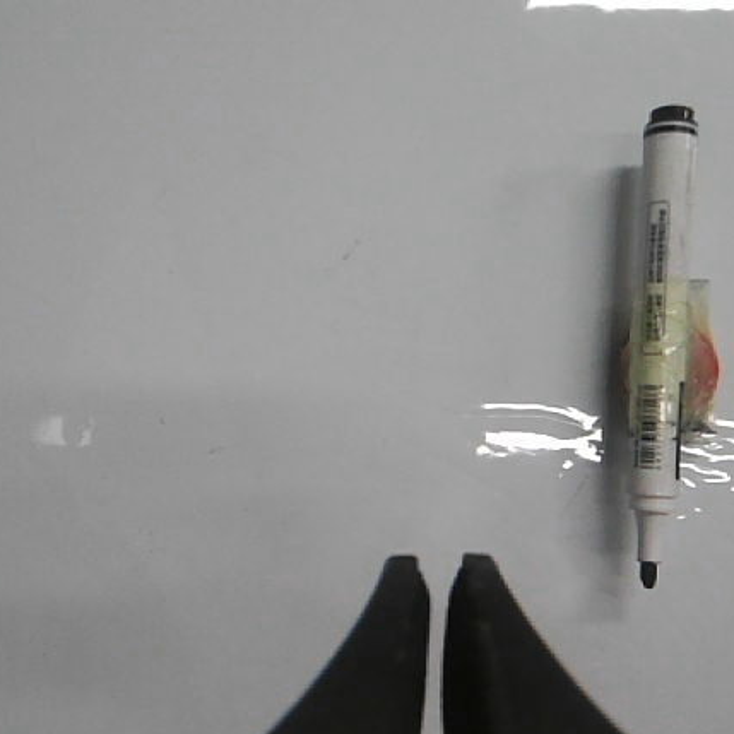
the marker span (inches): 5.4
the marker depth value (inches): 9.4
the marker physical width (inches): 0.6
